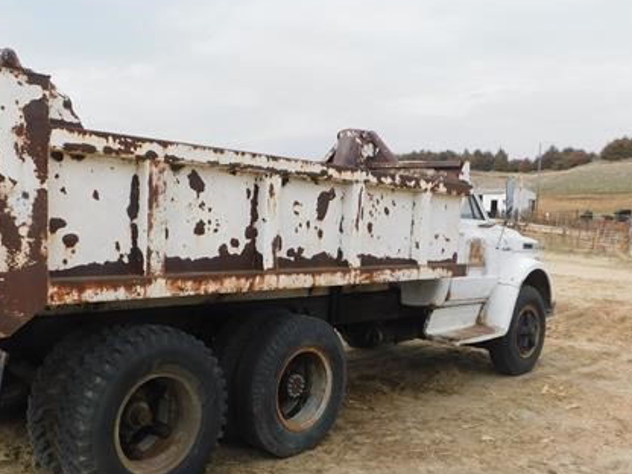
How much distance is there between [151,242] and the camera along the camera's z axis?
11.8 ft

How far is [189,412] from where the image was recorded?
3.85 m

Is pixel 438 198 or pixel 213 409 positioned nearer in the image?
pixel 213 409

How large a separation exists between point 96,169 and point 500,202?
4.46 m

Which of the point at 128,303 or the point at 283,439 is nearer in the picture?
the point at 128,303

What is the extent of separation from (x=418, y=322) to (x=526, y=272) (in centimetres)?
147

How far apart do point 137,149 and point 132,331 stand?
933mm

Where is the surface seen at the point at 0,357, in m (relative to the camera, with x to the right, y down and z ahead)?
(-1.50, 0.57, 3.19)

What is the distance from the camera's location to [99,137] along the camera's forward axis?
130 inches

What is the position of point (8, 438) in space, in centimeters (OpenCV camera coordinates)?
(-211, 138, 456)

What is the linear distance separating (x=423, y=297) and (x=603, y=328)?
5.42m

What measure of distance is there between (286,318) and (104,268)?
1514mm

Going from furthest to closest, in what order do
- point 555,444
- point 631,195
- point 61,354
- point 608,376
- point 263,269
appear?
point 631,195
point 608,376
point 555,444
point 263,269
point 61,354

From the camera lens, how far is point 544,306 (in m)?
7.69

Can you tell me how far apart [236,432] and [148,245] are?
5.30 feet

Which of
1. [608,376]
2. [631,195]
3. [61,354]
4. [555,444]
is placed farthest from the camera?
[631,195]

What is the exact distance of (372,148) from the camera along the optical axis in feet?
21.7

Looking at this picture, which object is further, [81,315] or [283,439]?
[283,439]

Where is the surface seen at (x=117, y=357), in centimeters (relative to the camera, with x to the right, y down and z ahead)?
(-99, 60, 340)

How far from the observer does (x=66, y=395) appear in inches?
132

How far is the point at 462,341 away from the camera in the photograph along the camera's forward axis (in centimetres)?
642

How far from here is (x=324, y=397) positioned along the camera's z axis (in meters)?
4.92

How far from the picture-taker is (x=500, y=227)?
23.4 feet
